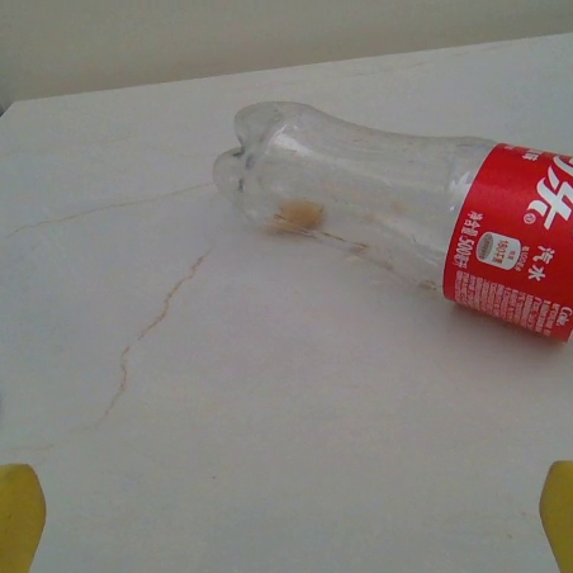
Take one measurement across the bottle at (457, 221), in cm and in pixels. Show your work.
Actual span ≈ 5.7 cm
Endpoints: (443, 293), (474, 138)
Span in pixels = √((474 − 443)² + (293 − 138)²) = 158 px
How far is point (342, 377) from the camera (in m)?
0.191
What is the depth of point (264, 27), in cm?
39.5
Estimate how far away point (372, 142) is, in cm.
20.1
